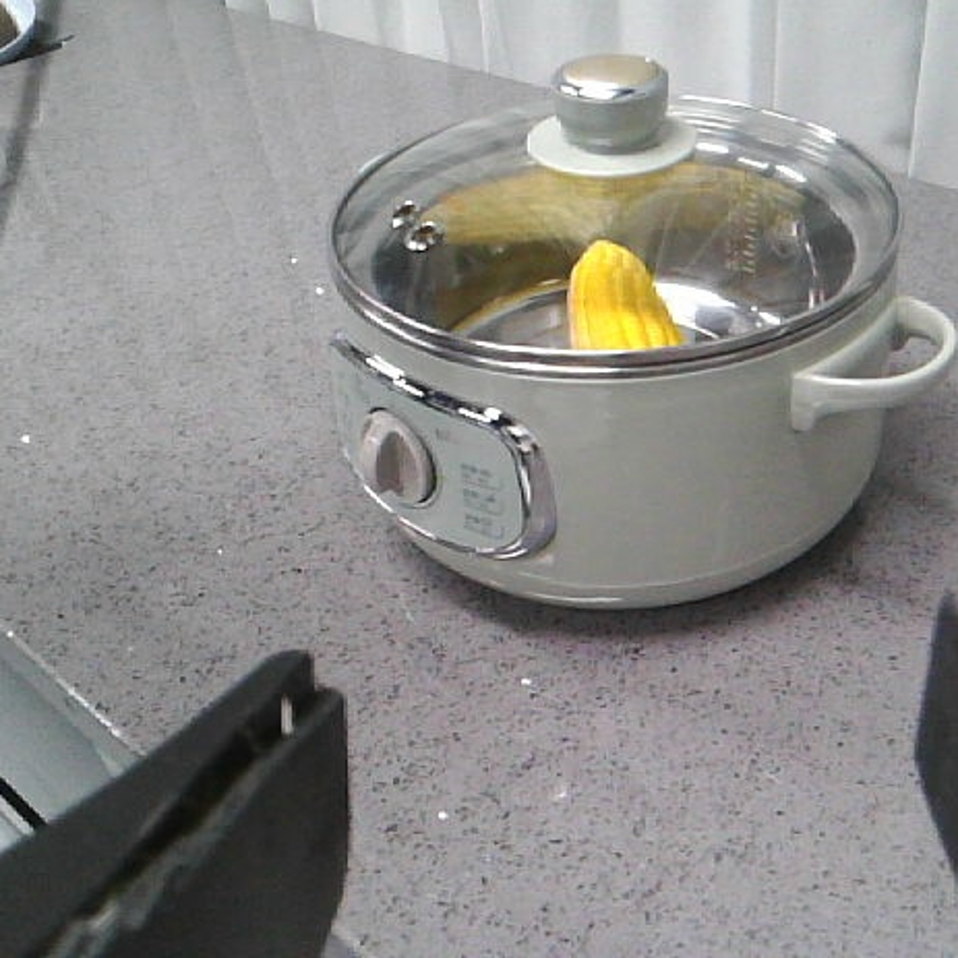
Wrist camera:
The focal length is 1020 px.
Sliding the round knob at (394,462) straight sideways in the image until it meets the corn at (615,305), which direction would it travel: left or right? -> Right
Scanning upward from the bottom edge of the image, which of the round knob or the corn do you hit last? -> The corn
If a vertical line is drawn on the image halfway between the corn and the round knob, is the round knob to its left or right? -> Left
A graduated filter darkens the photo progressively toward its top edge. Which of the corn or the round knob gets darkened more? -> The corn
